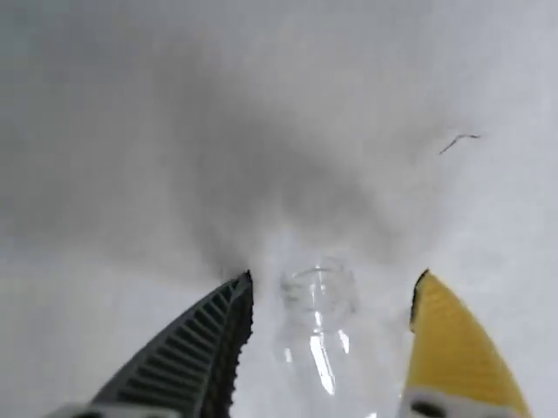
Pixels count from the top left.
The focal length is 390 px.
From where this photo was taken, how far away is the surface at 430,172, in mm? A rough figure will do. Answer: Estimated at 131 mm.
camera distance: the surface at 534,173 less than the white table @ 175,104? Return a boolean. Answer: False
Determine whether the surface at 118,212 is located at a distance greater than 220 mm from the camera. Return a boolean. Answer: False
